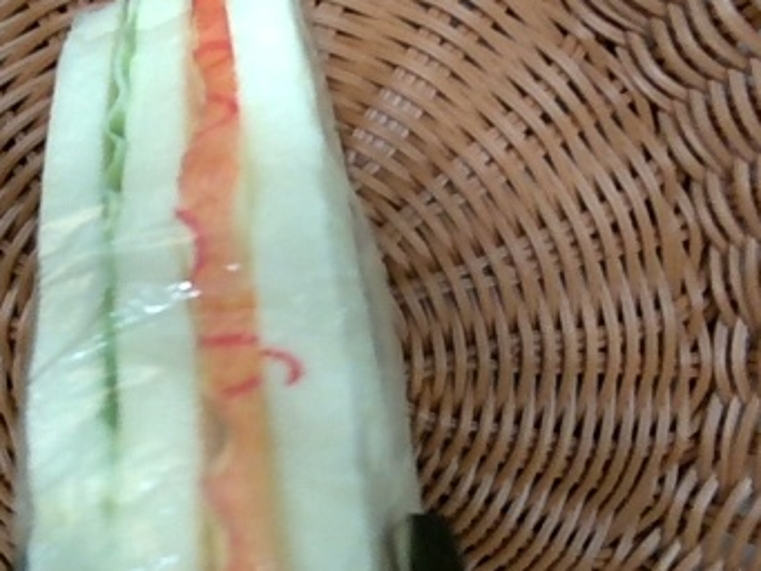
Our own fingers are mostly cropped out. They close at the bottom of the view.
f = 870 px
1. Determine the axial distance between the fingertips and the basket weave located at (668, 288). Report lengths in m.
approx. 0.041 m
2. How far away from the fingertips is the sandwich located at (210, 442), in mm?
approx. 50 mm
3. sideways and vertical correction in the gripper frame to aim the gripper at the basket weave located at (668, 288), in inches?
3.6 in right; 1.7 in up
